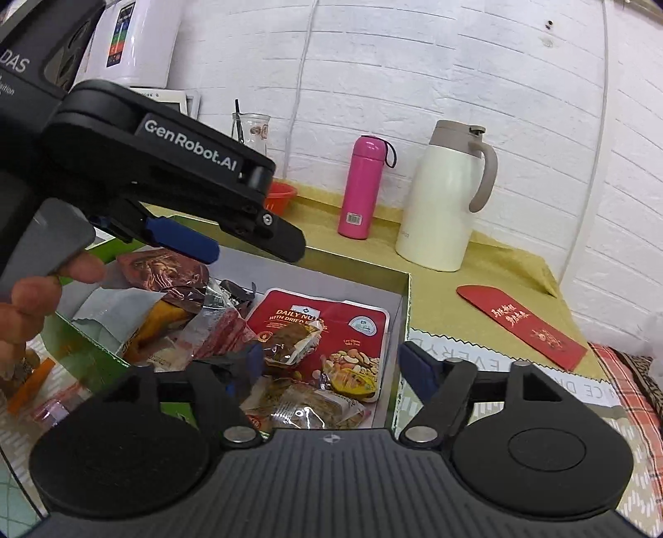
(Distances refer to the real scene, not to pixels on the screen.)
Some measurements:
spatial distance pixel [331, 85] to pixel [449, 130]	287 mm
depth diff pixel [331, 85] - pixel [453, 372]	490 mm
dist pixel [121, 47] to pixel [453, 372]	882 mm
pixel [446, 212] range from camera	481 mm
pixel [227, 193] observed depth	96 mm
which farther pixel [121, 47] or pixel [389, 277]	pixel [121, 47]
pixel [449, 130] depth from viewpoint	451 mm
